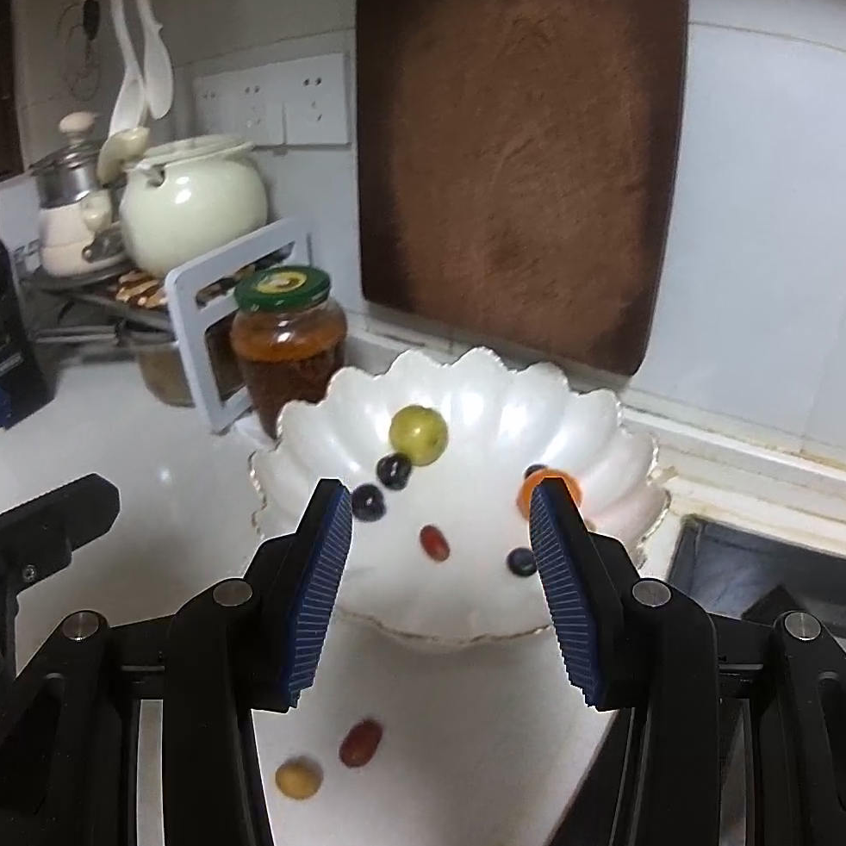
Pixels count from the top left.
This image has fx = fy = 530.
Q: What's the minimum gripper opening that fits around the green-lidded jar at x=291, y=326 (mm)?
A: 97 mm
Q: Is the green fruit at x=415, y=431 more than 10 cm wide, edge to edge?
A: no
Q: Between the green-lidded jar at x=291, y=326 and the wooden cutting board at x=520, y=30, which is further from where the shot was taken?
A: the green-lidded jar
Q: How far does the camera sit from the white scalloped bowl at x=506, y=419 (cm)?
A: 45.6 cm
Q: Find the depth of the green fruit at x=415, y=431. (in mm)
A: 412 mm
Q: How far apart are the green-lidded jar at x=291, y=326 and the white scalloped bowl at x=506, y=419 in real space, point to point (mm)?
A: 198 mm
